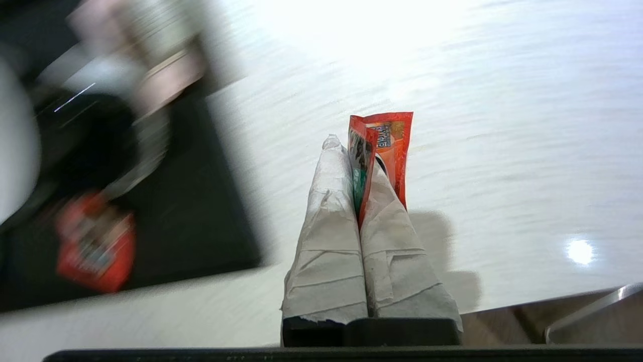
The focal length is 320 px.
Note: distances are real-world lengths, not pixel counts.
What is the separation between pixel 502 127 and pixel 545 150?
0.091 ft

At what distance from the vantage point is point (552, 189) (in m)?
0.190

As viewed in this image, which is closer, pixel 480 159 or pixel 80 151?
pixel 480 159

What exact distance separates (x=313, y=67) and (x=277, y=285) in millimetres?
160

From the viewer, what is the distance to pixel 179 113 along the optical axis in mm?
232

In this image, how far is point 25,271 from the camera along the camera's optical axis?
0.303m

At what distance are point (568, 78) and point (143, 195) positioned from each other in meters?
0.294

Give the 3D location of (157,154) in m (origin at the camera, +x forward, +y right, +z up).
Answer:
(0.238, -0.120, 0.020)

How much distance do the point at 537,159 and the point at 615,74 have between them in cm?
5.7

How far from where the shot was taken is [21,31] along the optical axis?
24.7cm

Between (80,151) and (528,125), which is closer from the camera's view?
(528,125)

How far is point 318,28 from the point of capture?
203 millimetres

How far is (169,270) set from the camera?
264 millimetres

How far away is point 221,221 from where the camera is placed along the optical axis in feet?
0.801

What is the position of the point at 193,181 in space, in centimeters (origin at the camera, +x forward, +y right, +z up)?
(24.2, -9.5, 0.0)

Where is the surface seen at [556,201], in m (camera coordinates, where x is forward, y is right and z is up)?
(0.190, 0.140, -0.012)

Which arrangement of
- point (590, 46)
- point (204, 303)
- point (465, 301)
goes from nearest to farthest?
point (590, 46) → point (465, 301) → point (204, 303)

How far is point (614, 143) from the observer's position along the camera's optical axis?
0.584 ft

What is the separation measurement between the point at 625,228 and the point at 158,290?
0.334 metres

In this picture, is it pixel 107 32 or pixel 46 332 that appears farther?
pixel 46 332

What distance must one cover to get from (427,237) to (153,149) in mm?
203

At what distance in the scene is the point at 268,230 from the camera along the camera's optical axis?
0.782ft

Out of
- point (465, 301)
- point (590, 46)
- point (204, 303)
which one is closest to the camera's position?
point (590, 46)
